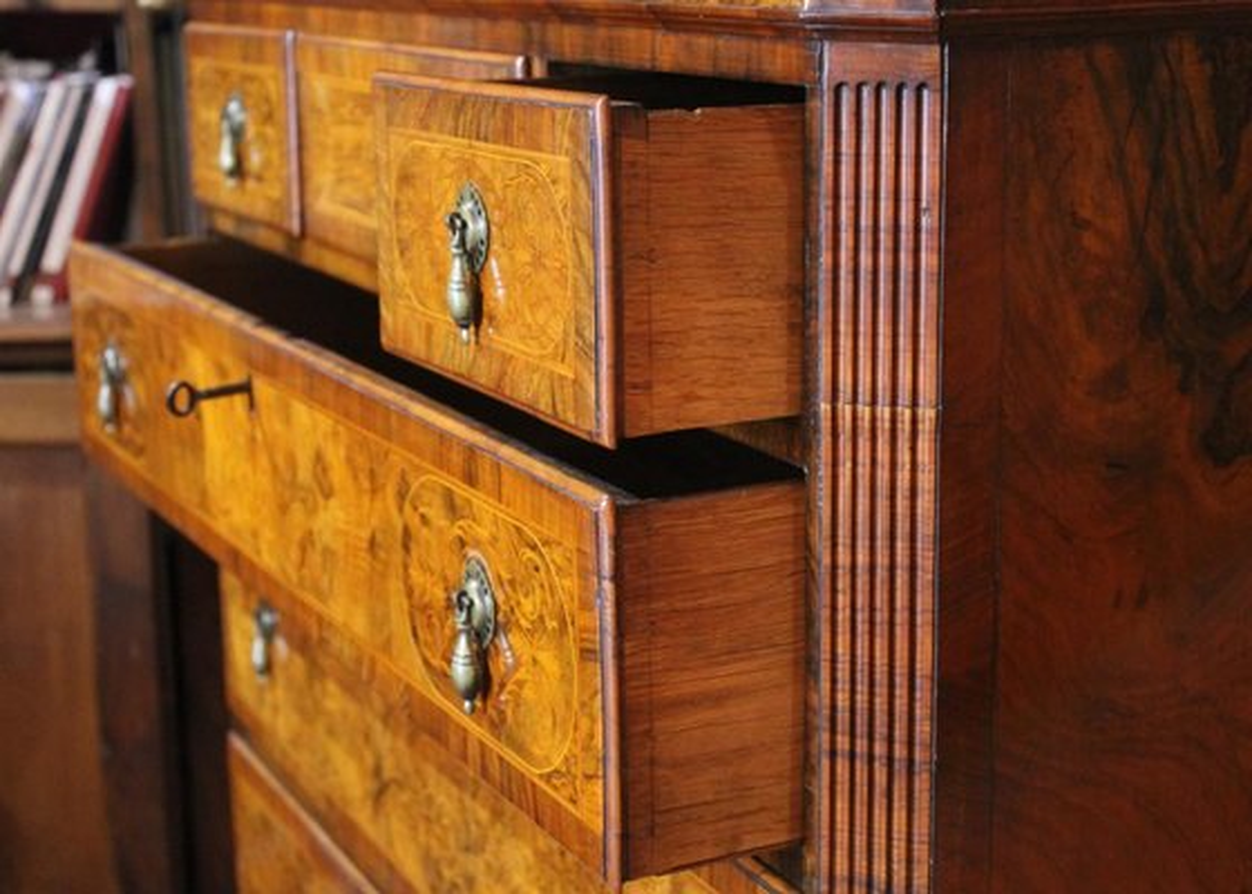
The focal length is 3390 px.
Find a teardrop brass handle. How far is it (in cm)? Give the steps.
Position in the image: (468, 258)
Opposite edges: (463, 340), (470, 184)
Apparent size = √((470 - 463)² + (340 - 184)²) = 156 px
Actual size ≈ 6.9 cm
Distance from the camera = focal length × actual size / apparent size = 3390 × 6.9 / 156 = 149.9 cm
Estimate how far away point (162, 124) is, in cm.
263.9
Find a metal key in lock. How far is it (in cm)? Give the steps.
Position in the image: (197, 396)
Opposite edges: (166, 401), (251, 387)
Apparent size = √((251 - 166)² + (401 - 387)²) = 86 px
Actual size ≈ 4.9 cm
Distance from the camera = focal length × actual size / apparent size = 3390 × 4.9 / 86 = 193.2 cm
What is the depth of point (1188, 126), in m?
1.431
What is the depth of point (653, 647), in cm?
142.3
